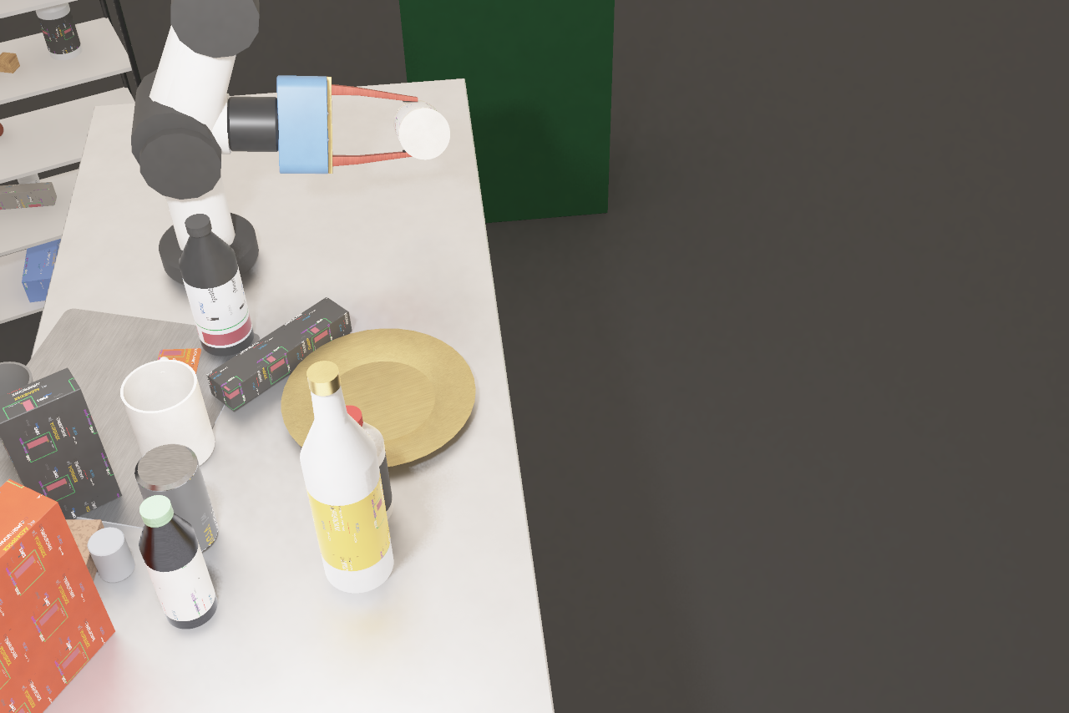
Let me know the depth of the mug at pixel [164, 393].
Options: 2.78 metres | 0.79 metres | 1.48 metres
Answer: 1.48 metres
What's the distance between the mug at pixel [164, 393] and the bottle at pixel [175, 565]?
Options: 0.31 metres | 1.43 metres | 0.66 metres
Answer: 0.31 metres
At what distance from the camera does the can at pixel [179, 486] appear?
Options: 2.41 metres | 0.70 metres | 1.30 metres | 4.48 metres
Answer: 1.30 metres
Can you estimate how wide the bottle at pixel [175, 565] actually is?
Options: 0.05 metres | 0.03 metres | 0.01 metres | 0.11 metres
Answer: 0.05 metres
Can you tell how far the bottle at pixel [175, 565] is from the camera?
Options: 1.24 metres | 2.33 metres | 0.66 metres | 4.38 metres
Answer: 1.24 metres
